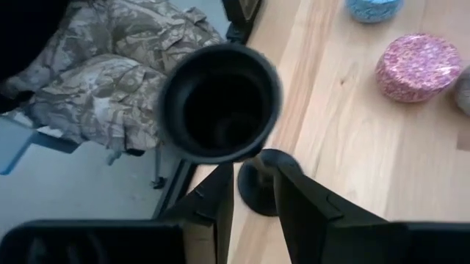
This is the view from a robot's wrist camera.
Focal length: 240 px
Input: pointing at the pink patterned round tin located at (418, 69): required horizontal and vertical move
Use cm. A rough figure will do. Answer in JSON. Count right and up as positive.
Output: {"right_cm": 16, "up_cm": 3}
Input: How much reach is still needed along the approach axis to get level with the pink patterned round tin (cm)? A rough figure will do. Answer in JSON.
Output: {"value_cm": 13}
